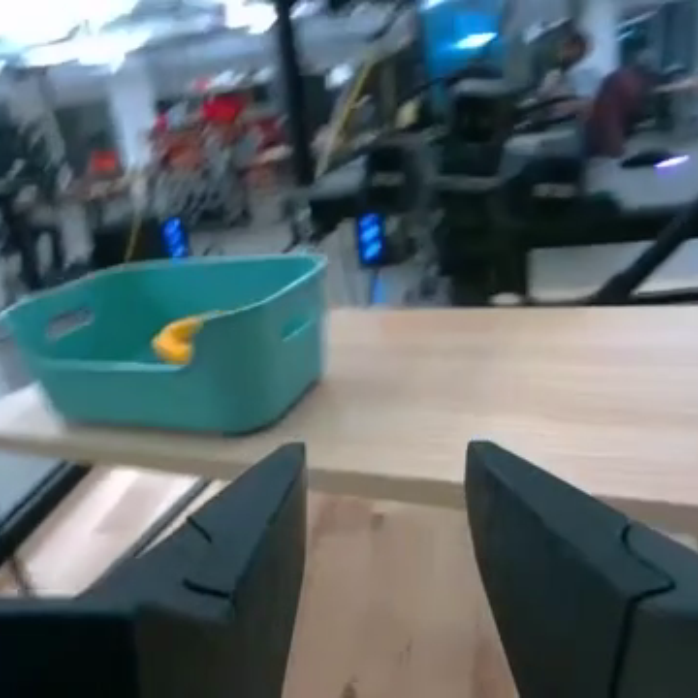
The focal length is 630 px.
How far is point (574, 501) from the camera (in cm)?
8.0
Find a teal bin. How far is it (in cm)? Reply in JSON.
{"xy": [84, 328], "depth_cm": 36.3}
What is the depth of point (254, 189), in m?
3.906
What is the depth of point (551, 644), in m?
0.075
